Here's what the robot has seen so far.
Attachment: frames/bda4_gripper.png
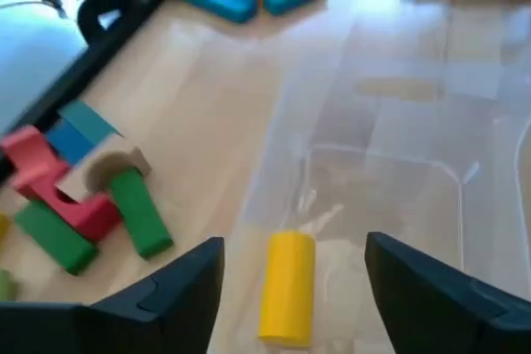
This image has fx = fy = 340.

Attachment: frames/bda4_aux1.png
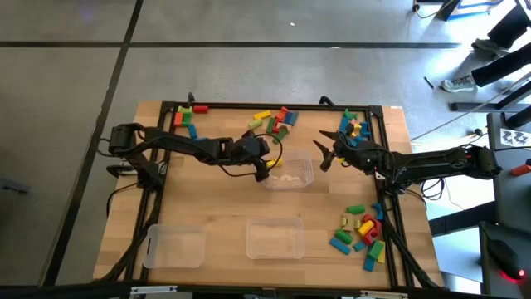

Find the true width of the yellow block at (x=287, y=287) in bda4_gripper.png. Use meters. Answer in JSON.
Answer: {"result_m": 0.029}
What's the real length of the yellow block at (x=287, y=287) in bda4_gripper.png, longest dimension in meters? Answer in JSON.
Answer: {"result_m": 0.064}
